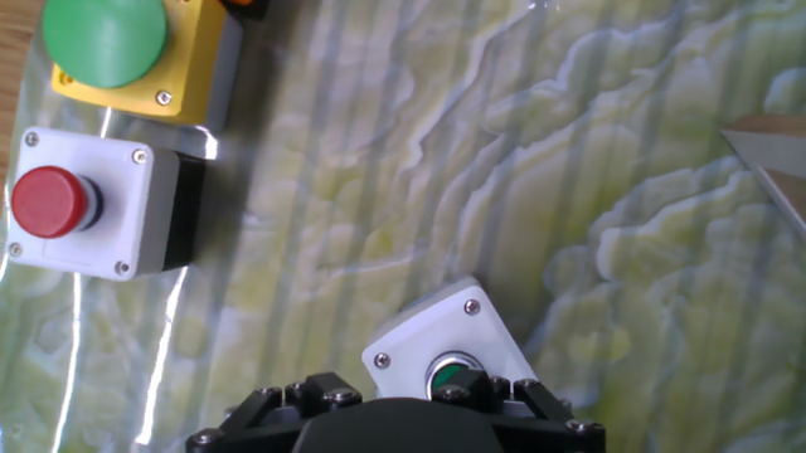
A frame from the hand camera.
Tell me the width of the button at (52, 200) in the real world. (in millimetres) 34 millimetres
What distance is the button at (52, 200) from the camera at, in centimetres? 27.0 centimetres
